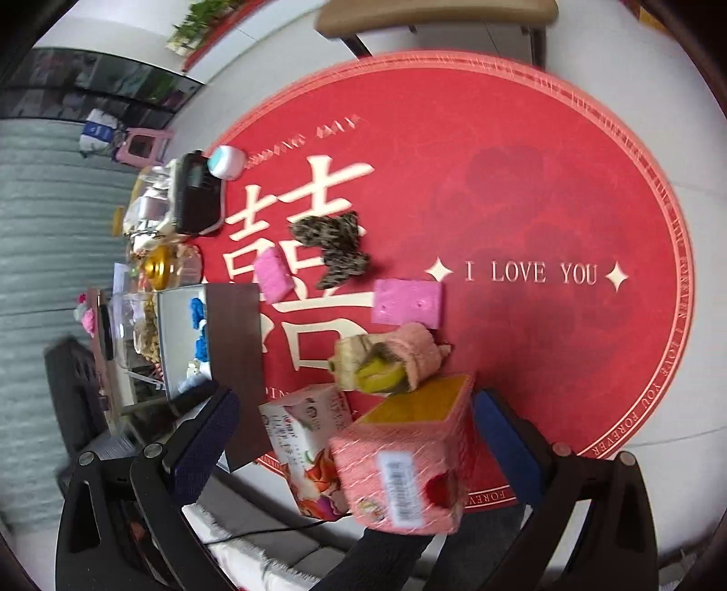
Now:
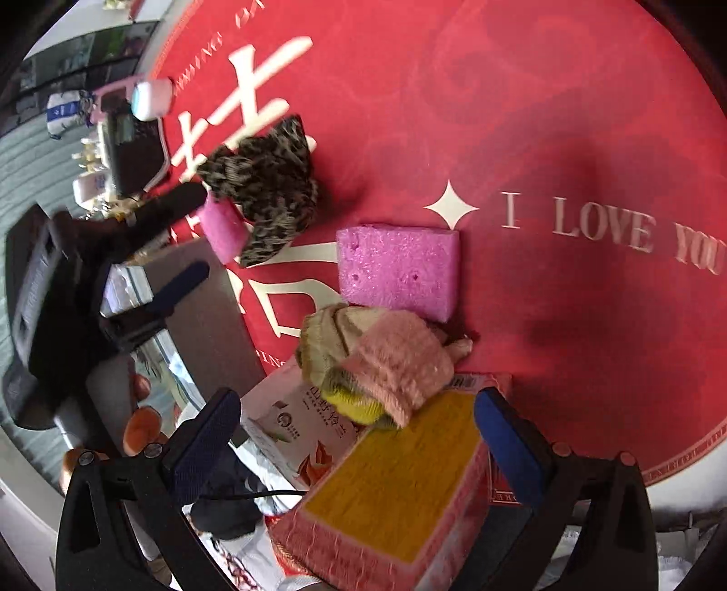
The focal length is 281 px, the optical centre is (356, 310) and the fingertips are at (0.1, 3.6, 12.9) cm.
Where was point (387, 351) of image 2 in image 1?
[406, 335]
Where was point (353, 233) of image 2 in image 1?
[385, 282]
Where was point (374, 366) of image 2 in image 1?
[399, 343]
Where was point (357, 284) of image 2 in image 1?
[384, 311]
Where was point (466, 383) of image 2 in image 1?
[448, 375]
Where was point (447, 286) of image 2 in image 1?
[437, 309]
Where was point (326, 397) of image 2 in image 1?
[360, 377]
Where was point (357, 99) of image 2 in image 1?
[394, 212]
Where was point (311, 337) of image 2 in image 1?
[344, 349]
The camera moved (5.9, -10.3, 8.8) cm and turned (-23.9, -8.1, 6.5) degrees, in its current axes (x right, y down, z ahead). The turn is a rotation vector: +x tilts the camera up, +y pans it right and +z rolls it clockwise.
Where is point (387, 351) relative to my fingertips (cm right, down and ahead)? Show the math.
Match in image 1: (406, 335)
Lens distortion: small
Corrected for the turn = (406, 335) rotated by (23.9, 8.1, -6.5) degrees = (449, 204)
Shift in y = 204 - 351 = -147 px
Pixels from centre = 204 - 310 = -106 px
Depth = (focal length * move down - pixels from centre * move ahead) / shift = (281 * (-10.3) - (-106) * 8.8) / (-147) = (-2894.3 - (-932.8)) / (-147) = -1961.5 / (-147) = 13.3 cm
Right of the camera = (x - centre x) * depth / focal length = (387 - 356) * 13.3 / 281 = 1.5 cm
Down from the camera = (y - centre y) * depth / focal length = (351 - 310) * 13.3 / 281 = 1.9 cm
Offset = (right, down, depth) - fingertips = (1.5, 1.9, 13.3) - (0.1, 3.6, 12.9) = (1.4, -1.7, 0.4) cm
Between the fingers? maybe
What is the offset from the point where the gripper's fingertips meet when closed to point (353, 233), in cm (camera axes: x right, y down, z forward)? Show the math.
Match in image 1: (385, 282)
Lens distortion: small
Corrected for the turn = (385, 282) rotated by (23.9, 8.1, -6.5) degrees = (423, 141)
Shift in y = 141 - 233 = -92 px
Pixels from centre = 141 - 310 = -169 px
Depth = (focal length * move down - pixels from centre * move ahead) / shift = (281 * (-10.3) - (-169) * 8.8) / (-92) = (-2894.3 - (-1487.2)) / (-92) = -1407.1 / (-92) = 15.3 cm
Right of the camera = (x - centre x) * depth / focal length = (353 - 356) * 15.3 / 281 = -0.2 cm
Down from the camera = (y - centre y) * depth / focal length = (233 - 310) * 15.3 / 281 = -4.2 cm
Offset = (right, down, depth) - fingertips = (-0.2, -4.2, 15.3) - (0.1, 3.6, 12.9) = (-0.3, -7.8, 2.4) cm
Between the fingers? no
